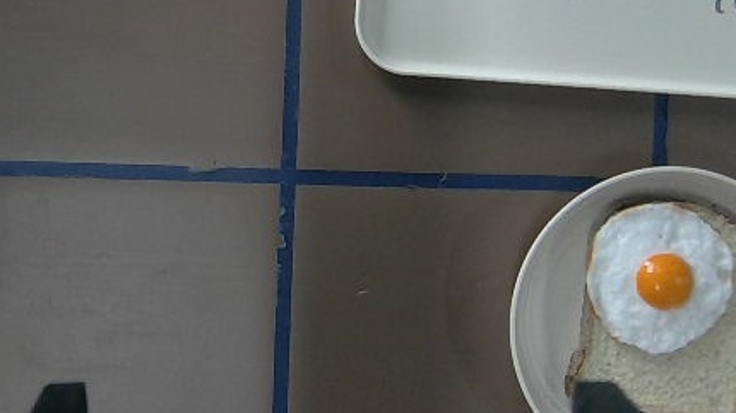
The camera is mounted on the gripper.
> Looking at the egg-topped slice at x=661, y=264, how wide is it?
About 89 mm.
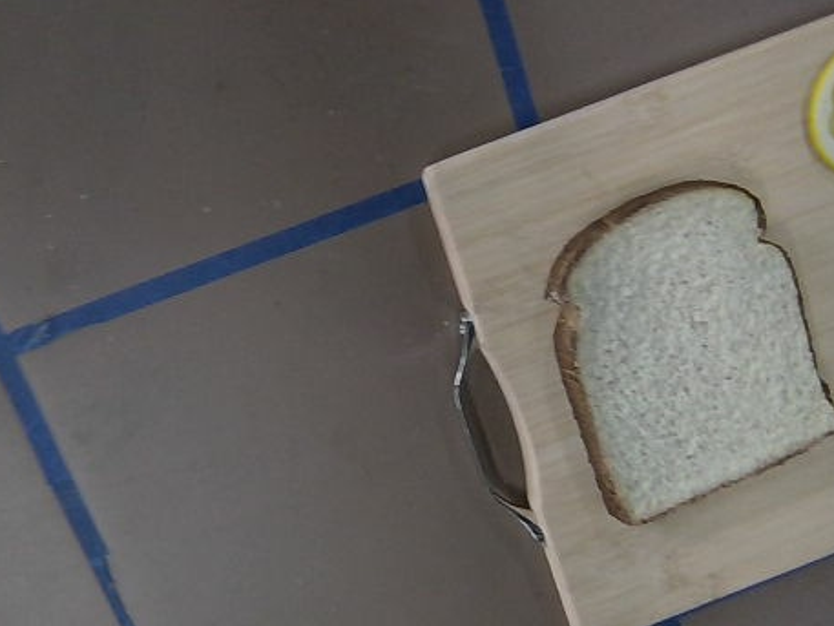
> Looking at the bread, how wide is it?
About 105 mm.
